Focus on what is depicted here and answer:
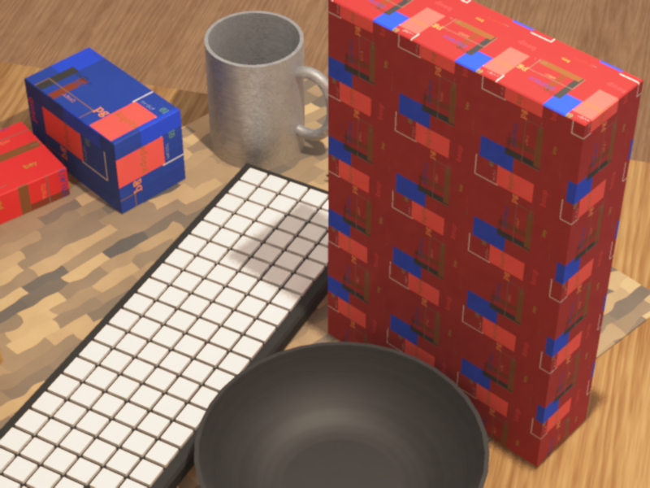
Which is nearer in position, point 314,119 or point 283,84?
point 283,84

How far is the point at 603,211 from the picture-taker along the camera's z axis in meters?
0.92

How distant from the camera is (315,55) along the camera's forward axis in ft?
9.84

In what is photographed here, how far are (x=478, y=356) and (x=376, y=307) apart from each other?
0.09 m

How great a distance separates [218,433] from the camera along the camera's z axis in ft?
3.37

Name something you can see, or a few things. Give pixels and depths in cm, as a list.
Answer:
- box [106, 128]: 120.8 cm
- mug [260, 93]: 123.3 cm

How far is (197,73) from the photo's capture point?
2954mm

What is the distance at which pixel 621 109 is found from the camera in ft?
2.87

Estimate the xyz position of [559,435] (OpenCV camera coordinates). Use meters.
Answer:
(0.162, 0.132, 1.049)

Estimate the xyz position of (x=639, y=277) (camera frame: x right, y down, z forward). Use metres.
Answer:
(0.245, 0.026, 1.189)

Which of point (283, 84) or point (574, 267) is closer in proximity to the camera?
point (574, 267)

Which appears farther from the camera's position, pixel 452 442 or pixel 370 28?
pixel 452 442

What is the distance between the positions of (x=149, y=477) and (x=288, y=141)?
36.7cm

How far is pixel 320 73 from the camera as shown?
123.5 cm

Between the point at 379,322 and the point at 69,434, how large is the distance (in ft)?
0.76

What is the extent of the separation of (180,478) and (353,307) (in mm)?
177

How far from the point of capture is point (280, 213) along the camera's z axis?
1217mm

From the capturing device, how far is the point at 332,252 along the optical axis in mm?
1081
